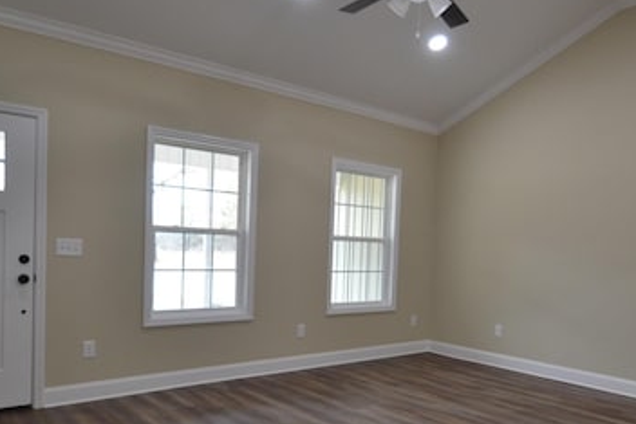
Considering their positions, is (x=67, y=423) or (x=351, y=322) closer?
(x=67, y=423)

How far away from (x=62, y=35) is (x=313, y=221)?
2.57 m

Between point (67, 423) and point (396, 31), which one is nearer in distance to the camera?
point (67, 423)

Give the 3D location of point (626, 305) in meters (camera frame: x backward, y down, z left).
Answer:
(-4.64, 0.85, -2.82)

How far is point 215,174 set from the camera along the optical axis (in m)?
5.26

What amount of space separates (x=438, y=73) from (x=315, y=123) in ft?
4.44

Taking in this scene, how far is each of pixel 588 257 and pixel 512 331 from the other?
1163 mm

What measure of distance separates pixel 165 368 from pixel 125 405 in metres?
0.51

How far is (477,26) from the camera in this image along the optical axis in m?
5.02

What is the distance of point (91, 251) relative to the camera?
4.54 meters

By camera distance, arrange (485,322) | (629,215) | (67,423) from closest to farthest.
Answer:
(67,423) → (629,215) → (485,322)

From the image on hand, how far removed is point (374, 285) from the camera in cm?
636

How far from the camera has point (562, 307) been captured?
5145mm

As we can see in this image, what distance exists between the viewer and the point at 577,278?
16.6 ft

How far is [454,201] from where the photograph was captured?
21.4ft

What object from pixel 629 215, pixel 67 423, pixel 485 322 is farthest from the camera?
pixel 485 322

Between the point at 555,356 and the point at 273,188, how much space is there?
10.7ft

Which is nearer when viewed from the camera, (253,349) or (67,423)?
(67,423)

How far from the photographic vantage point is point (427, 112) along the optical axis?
6.43m

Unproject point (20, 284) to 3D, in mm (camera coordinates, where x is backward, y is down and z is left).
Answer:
(-4257, 546, 2108)

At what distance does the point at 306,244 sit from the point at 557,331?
2.69m

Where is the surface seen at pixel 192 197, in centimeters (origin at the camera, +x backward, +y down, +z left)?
(-513, -10, 108)

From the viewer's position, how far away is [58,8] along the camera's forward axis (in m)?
4.31
